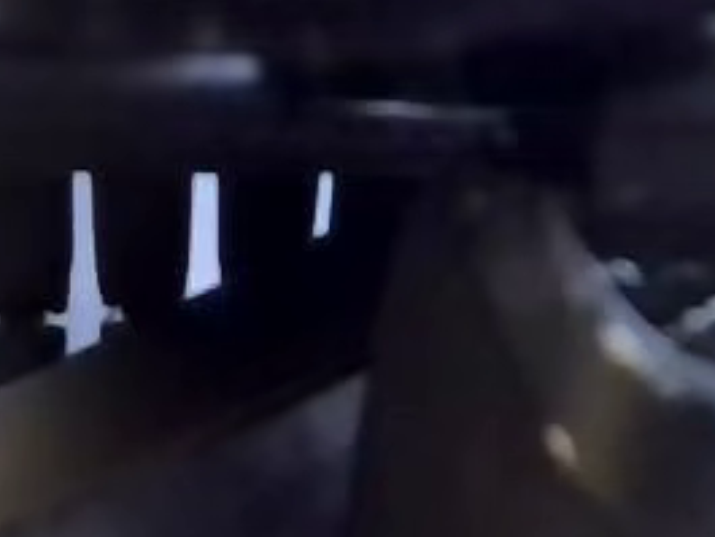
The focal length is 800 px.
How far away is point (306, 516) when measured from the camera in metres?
0.095

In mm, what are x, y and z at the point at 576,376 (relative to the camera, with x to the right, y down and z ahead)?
(13, 7, 51)

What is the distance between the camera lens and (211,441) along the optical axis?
76mm

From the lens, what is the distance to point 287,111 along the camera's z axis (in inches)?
2.28

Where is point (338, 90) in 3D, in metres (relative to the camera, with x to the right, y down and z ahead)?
(-0.002, -0.012, 0.057)

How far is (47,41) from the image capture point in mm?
50

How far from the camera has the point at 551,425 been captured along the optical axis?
2.02 inches

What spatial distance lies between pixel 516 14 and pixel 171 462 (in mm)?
49

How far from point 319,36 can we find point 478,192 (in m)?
0.016

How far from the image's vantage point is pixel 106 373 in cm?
8.7

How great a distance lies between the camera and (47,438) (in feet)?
0.263

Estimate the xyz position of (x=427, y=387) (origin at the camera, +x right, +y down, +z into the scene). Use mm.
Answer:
(5, 9, 63)

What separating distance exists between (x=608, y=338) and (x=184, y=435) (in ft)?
0.136

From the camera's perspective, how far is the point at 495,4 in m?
0.052

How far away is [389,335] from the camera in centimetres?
7.1

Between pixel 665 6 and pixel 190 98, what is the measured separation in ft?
0.097

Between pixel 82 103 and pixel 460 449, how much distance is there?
0.036 meters
